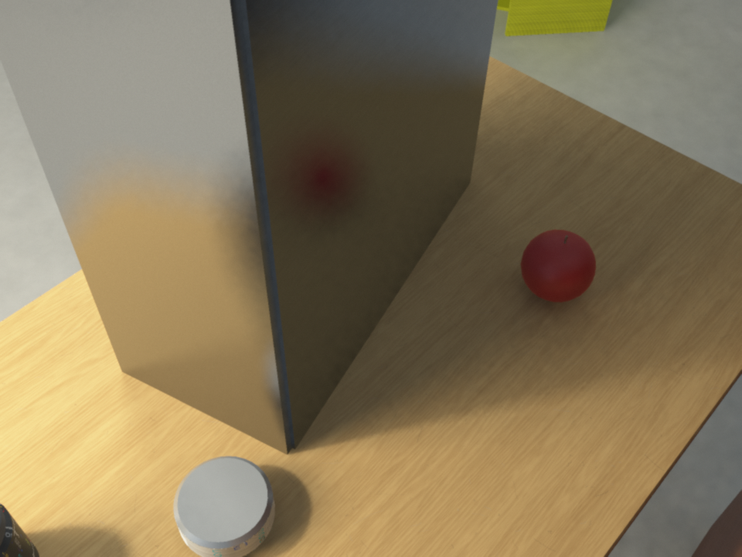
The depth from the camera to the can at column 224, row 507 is 688 millimeters.
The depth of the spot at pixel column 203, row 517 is 682 millimeters.
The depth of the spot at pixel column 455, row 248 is 934 millimeters.
